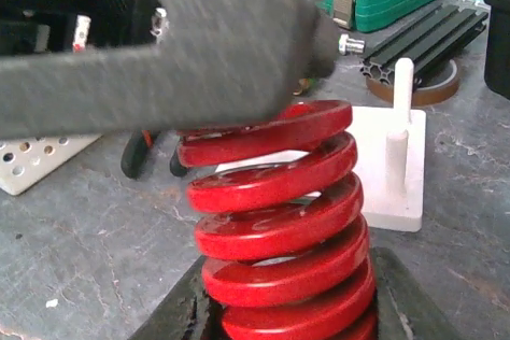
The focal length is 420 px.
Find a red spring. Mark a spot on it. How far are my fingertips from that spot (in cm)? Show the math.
Where the fingertips would meet: pixel (287, 272), depth: about 9.6 cm
Red spring: pixel (287, 270), depth: about 7.1 cm
Forward = object depth - fingertip depth = 7.1 - 9.6 = -2.5 cm
Right of the fingertips: about 0.0 cm
Down from the fingertips: about -0.9 cm
Distance = sqrt(forward^2 + right^2 + down^2) = sqrt((-2.5)^2 + 0.0^2 + (-0.9)^2) = 2.7 cm
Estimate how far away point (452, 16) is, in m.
0.451
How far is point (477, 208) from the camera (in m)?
0.294
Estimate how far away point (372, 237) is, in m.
0.287
